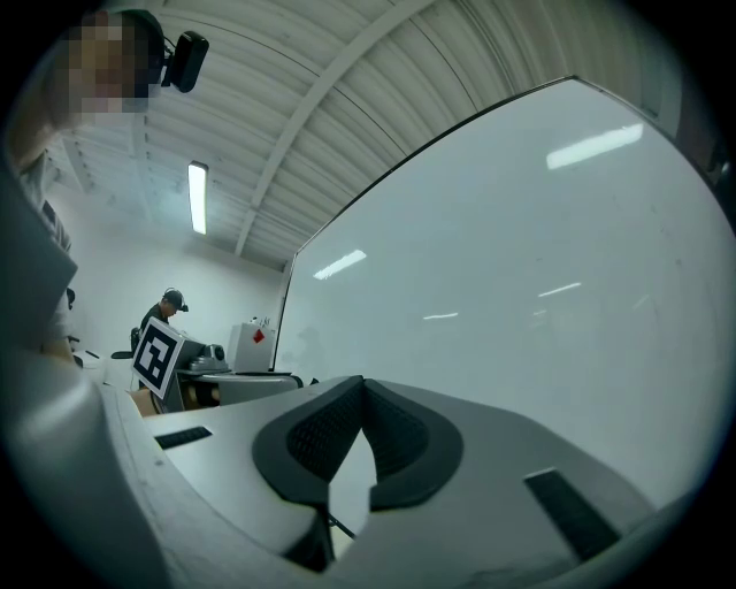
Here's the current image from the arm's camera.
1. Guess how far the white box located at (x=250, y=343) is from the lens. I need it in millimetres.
1724 millimetres
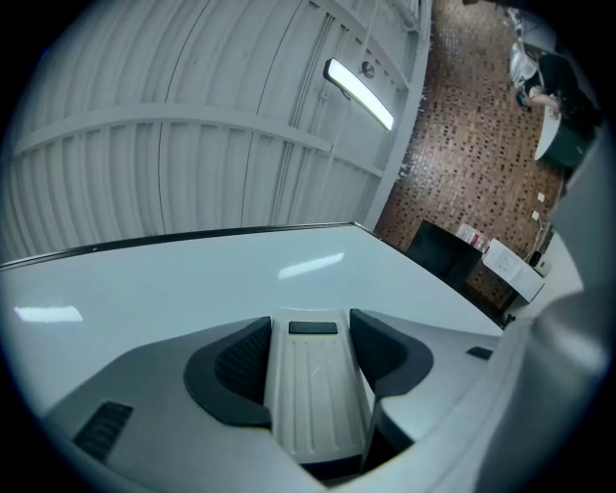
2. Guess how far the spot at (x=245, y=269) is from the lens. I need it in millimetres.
148 millimetres
